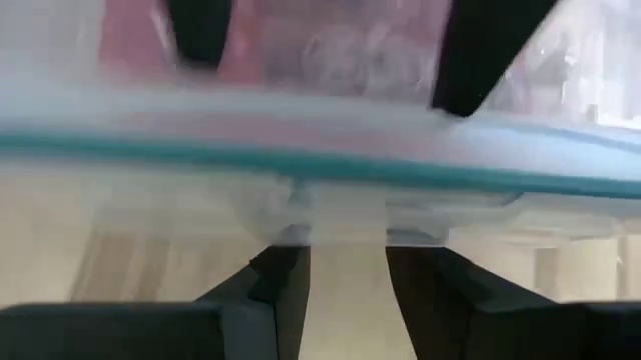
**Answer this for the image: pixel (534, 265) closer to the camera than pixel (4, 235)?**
Nope

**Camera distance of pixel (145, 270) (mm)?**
About 115mm

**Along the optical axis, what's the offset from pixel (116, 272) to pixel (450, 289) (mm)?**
About -49mm

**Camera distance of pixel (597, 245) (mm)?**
About 149mm

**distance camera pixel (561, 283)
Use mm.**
About 141mm

